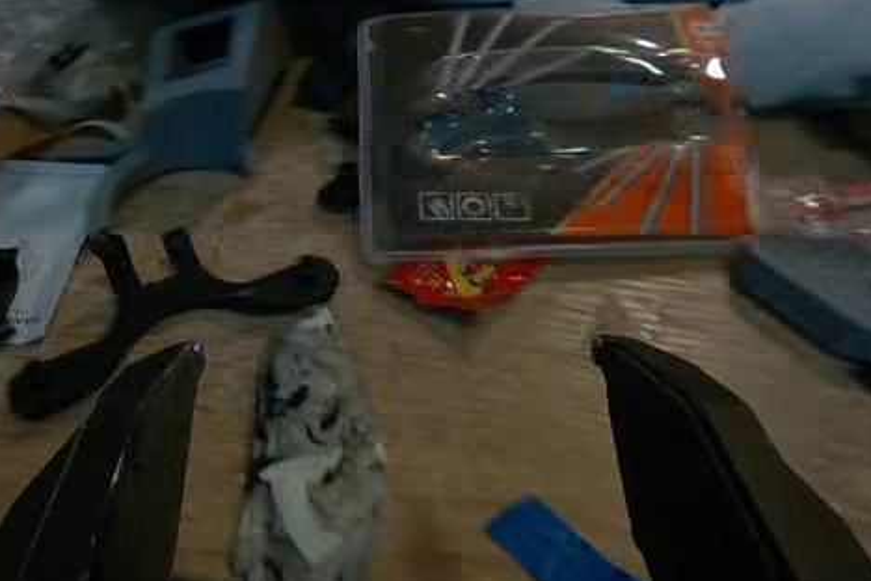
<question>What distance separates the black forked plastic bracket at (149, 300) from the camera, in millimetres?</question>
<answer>212 mm</answer>
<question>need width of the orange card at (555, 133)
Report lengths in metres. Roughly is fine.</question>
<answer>0.12 m</answer>
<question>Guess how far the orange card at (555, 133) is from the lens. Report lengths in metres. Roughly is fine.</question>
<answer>0.24 m</answer>
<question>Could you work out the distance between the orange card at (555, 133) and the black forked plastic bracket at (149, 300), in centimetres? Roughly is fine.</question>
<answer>13 cm</answer>
